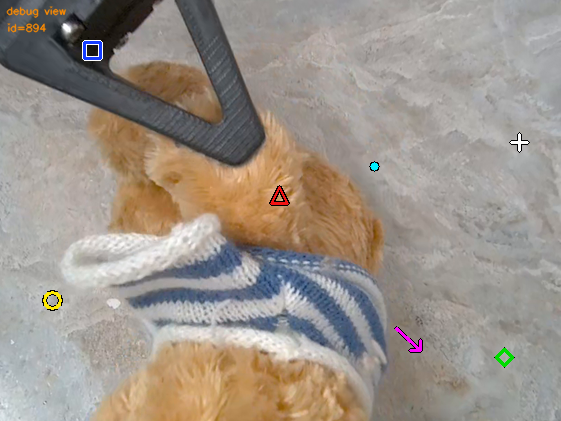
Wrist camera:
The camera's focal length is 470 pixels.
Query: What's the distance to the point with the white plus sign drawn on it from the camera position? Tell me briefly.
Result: Roughly 0.438 meters.
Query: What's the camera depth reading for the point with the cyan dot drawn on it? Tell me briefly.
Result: I'd estimate 0.407 meters.
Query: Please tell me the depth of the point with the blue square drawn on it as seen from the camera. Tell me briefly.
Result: It's 0.154 meters away.
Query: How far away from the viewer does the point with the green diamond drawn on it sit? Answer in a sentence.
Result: The point with the green diamond drawn on it sits about 0.329 meters away.
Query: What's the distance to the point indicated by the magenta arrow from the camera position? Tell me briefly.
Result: 0.326 meters or so.
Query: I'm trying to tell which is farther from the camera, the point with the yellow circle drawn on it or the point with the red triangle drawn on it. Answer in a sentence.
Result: I'd go with the point with the yellow circle drawn on it.
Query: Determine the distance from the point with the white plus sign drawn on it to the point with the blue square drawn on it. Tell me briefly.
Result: Close to 0.402 meters.
